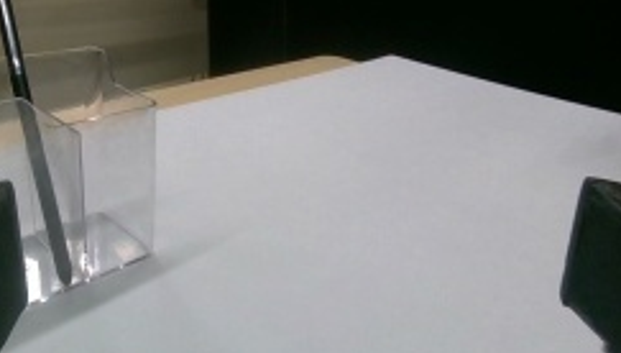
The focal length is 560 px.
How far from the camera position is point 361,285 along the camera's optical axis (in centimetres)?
30.1

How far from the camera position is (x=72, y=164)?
23.0cm

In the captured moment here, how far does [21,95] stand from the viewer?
0.244 m

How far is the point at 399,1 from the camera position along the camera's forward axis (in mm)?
1521

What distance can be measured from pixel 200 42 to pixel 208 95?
5.027ft

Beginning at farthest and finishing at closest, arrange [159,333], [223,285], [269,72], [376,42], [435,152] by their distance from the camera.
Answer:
[376,42], [269,72], [435,152], [223,285], [159,333]

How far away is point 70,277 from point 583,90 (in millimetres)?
1220

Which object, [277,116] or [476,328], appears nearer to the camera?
[476,328]

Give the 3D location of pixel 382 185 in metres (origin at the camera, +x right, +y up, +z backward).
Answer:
(0.050, -0.006, -0.410)

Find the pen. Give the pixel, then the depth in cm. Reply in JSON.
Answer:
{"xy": [26, 113], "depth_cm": 20.5}

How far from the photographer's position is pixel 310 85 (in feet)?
1.990

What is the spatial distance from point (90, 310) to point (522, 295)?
0.225 meters

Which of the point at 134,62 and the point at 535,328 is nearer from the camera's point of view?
the point at 535,328

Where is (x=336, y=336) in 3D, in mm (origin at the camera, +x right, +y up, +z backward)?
(11, -74, -264)

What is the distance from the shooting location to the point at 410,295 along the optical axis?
30.1 cm

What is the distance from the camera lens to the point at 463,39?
1.416 m

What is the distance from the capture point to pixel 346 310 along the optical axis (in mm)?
281

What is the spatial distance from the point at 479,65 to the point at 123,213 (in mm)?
1274
